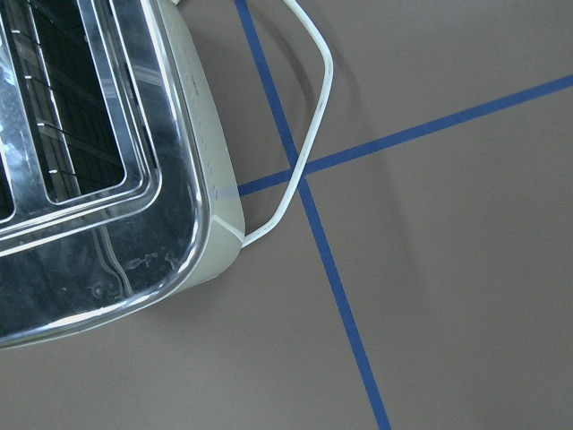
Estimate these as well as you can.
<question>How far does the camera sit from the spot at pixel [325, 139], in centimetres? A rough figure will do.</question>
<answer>Relative to the camera, the spot at pixel [325, 139] sits at a depth of 37 centimetres.</answer>
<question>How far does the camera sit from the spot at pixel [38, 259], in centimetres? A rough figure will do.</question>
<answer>Relative to the camera, the spot at pixel [38, 259] sits at a depth of 18 centimetres.</answer>
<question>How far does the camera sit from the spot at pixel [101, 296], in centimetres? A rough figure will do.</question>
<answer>Relative to the camera, the spot at pixel [101, 296] sits at a depth of 18 centimetres.</answer>
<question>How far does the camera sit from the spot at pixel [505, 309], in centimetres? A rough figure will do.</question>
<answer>Relative to the camera, the spot at pixel [505, 309] sits at a depth of 36 centimetres.</answer>
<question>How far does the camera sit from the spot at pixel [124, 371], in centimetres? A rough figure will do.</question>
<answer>Relative to the camera, the spot at pixel [124, 371] sits at a depth of 36 centimetres.</answer>
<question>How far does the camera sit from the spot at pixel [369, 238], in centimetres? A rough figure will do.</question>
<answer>Relative to the camera, the spot at pixel [369, 238] sits at a depth of 36 centimetres.</answer>
